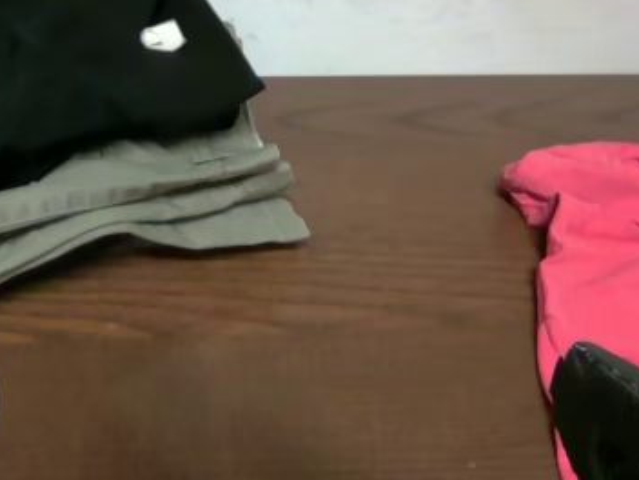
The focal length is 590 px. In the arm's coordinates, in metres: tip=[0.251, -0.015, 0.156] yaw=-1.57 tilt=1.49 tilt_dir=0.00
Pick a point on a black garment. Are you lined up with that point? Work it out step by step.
Black garment: pixel (15, 77)
Going straight down, the gripper lands: below the image
Gap right in the image ≈ -0.147 m
Gap up in the image ≈ 0.247 m
Image right, in the arm's axes = (cos(yaw), sin(yaw)) = (cos(-1.57), sin(-1.57)) = (0.001, -1.000)
Image up, in the arm's axes = (-sin(yaw), cos(yaw)) = (1.000, 0.001)
Move = gap right · image right + gap up · image up = -0.147 · (0.001, -1.000) + 0.247 · (1.000, 0.001) = (0.247, 0.147) m
Target = tip + move = (0.251, -0.015) + (0.247, 0.147) = (0.498, 0.132) m
Distance to move = √(0.247² + 0.147²) = 0.287 m
Lined up (within 0.02 m)? 0.287 ≥ 0.02, so no
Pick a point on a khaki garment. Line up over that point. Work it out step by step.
Khaki garment: pixel (186, 193)
Going straight down, the gripper lands: below the image
Gap right in the image ≈ -0.051 m
Gap up in the image ≈ 0.234 m
Image right, in the arm's axes = (cos(yaw), sin(yaw)) = (cos(-1.57), sin(-1.57)) = (0.001, -1.000)
Image up, in the arm's axes = (-sin(yaw), cos(yaw)) = (1.000, 0.001)
Move = gap right · image right + gap up · image up = -0.051 · (0.001, -1.000) + 0.234 · (1.000, 0.001) = (0.234, 0.051) m
Target = tip + move = (0.251, -0.015) + (0.234, 0.051) = (0.485, 0.036) m
Distance to move = √(0.234² + 0.051²) = 0.239 m
Already lined up (within 0.02 m)? 0.239 ≥ 0.02, so no
